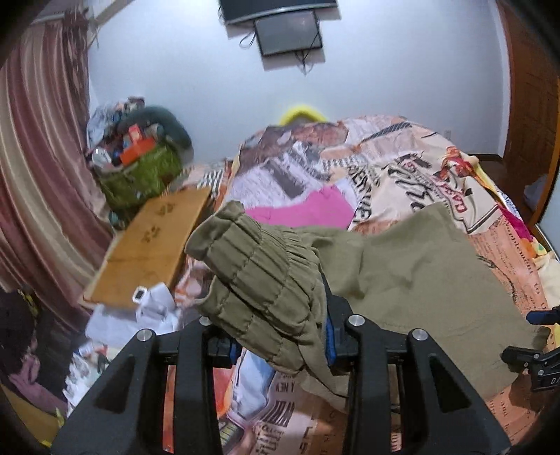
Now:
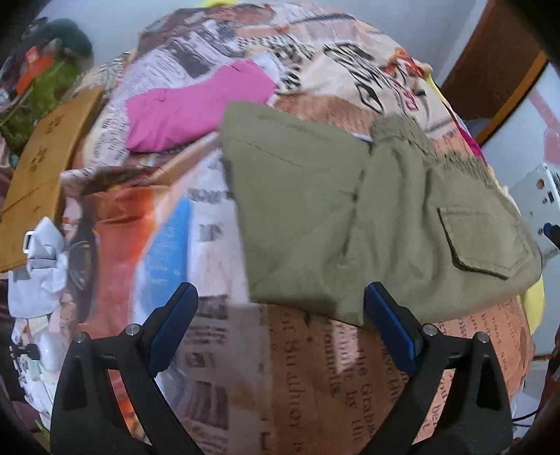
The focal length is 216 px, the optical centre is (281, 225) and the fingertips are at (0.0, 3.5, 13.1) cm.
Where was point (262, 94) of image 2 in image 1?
[345, 220]
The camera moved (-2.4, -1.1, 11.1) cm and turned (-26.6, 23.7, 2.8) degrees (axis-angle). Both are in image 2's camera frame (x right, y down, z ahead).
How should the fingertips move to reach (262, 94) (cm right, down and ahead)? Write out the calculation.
Match in image 1: (345, 220)
Lens distortion: too large to triangulate
Estimated depth ≈ 27.0 cm
Right of the camera ≈ -2.7 cm
Down from the camera ≈ -19.0 cm
Offset = (right, down, depth) − fingertips = (-2.7, -19.0, 27.0) − (0.0, 3.5, 13.1) = (-2.7, -22.5, 13.9) cm
Would closing now pinch that exact spot? no
